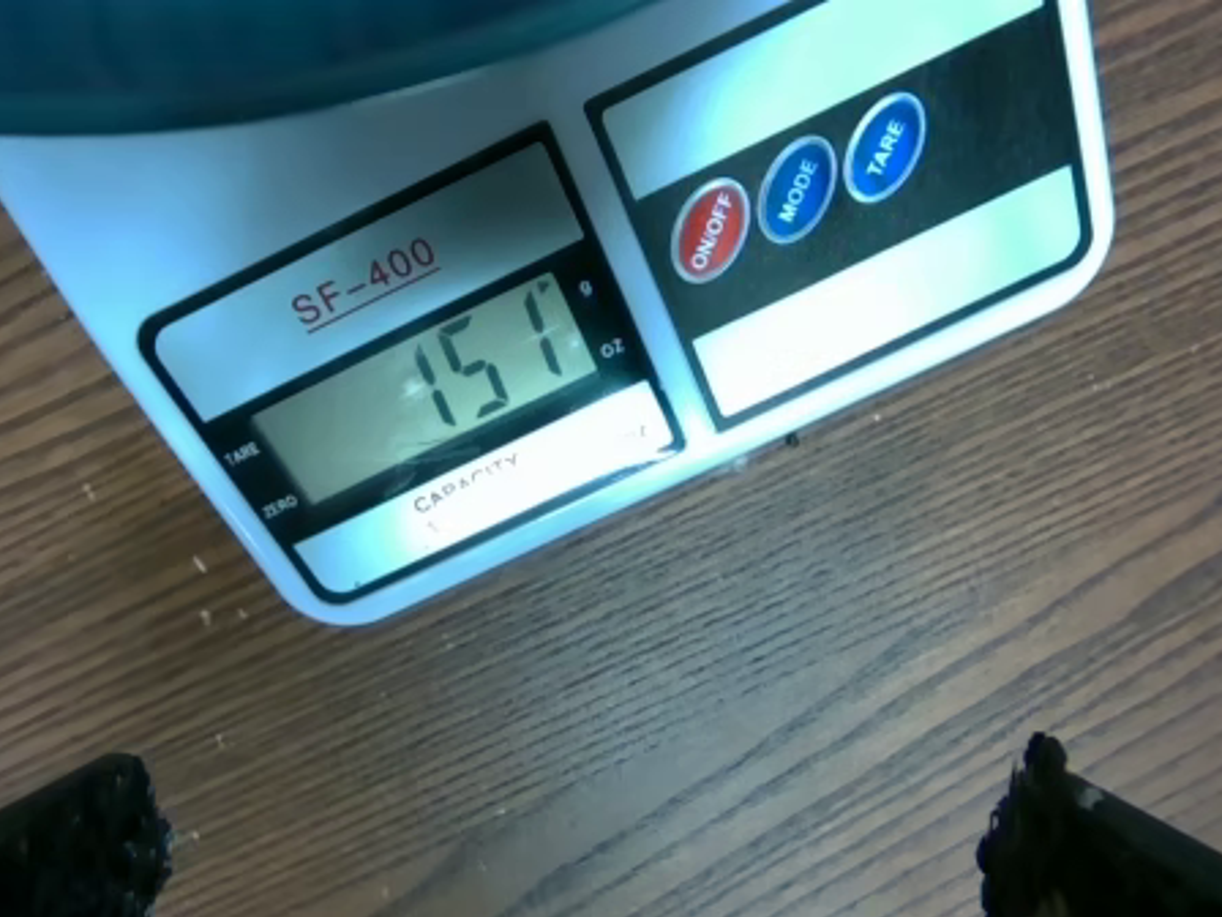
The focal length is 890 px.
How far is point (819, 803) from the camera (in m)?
0.20
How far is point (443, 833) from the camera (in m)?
0.19
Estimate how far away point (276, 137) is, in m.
0.12
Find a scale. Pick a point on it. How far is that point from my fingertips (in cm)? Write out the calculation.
Where the fingertips would meet: pixel (586, 808), depth ≈ 9.5 cm
Scale: pixel (473, 298), depth ≈ 13.4 cm
Forward = object depth − fingertip depth = 13.4 − 9.5 = 3.9 cm
Right of the fingertips ≈ -1.7 cm
Down from the fingertips ≈ -6.3 cm
Distance = √(forward² + right² + down²) = √(3.9² + (-1.7)² + (-6.3)²) = 7.6 cm
